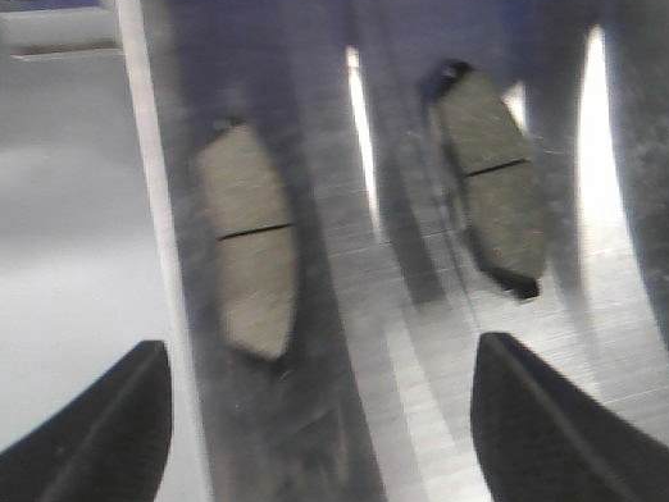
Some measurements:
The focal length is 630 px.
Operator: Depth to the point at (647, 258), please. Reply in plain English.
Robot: Seen from the camera, the point at (647, 258) lies at a depth of 30.3cm.
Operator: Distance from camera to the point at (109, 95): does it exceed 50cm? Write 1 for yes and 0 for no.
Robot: 1
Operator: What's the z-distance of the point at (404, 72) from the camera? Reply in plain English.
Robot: The point at (404, 72) appears at a camera distance of 30.4cm.
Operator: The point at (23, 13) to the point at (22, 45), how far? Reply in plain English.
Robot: The straight-line distance between the point at (23, 13) and the point at (22, 45) is 8.2cm.
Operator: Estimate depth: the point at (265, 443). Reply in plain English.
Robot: The camera sees the point at (265, 443) at a depth of 27.1cm.
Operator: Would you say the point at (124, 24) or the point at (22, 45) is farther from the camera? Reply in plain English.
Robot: Of the point at (124, 24) and the point at (22, 45), the more remote from the camera is the point at (22, 45).
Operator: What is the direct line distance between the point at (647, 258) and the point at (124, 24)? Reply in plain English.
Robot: From the point at (647, 258) to the point at (124, 24) it is 26.9cm.
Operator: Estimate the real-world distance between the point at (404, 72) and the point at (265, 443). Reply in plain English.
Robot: In the real scene, the point at (404, 72) and the point at (265, 443) are separated by 18.1cm, point to point.
